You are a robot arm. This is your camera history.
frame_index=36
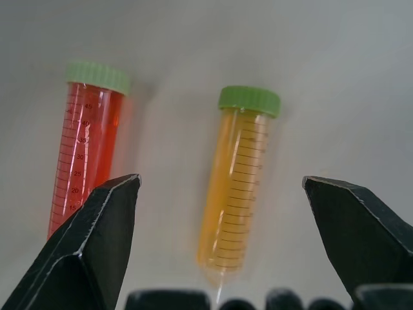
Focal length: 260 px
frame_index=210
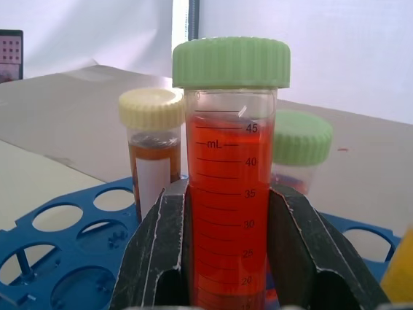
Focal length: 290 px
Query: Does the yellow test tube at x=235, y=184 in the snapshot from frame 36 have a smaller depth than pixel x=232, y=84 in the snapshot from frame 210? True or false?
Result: False.
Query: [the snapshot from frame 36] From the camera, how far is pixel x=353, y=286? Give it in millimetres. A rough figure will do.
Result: About 72mm.
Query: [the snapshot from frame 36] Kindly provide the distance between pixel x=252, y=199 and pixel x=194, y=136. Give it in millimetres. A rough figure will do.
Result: About 54mm.
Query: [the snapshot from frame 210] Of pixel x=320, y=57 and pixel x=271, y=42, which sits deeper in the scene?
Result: Pixel x=320, y=57.
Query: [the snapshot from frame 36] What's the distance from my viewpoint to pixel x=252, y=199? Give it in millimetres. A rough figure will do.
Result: About 156mm.
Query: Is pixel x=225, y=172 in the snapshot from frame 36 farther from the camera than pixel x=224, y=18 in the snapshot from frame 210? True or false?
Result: False.
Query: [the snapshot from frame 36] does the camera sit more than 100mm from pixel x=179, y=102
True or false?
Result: True.
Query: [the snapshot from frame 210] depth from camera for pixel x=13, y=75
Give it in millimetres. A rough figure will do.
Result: About 827mm.
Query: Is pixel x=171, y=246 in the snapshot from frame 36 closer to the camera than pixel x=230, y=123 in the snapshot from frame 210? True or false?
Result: False.
